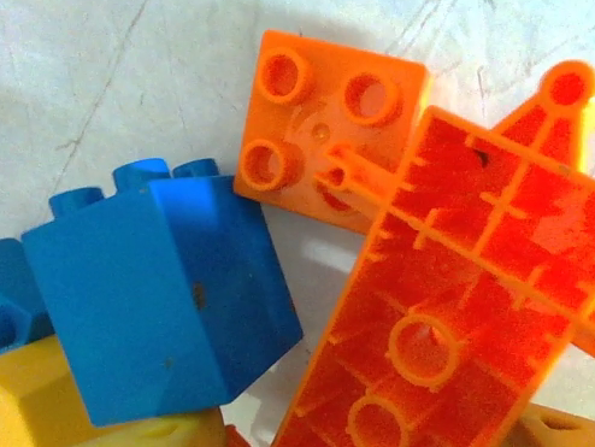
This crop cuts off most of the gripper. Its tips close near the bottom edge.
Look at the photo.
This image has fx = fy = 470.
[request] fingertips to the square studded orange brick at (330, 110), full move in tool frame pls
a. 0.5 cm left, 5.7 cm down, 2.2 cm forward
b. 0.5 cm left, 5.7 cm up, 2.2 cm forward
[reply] b. 0.5 cm left, 5.7 cm up, 2.2 cm forward
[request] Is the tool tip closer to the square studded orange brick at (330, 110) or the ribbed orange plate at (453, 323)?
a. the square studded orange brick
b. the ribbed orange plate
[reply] b. the ribbed orange plate
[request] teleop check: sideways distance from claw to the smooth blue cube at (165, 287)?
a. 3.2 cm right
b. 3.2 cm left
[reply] b. 3.2 cm left
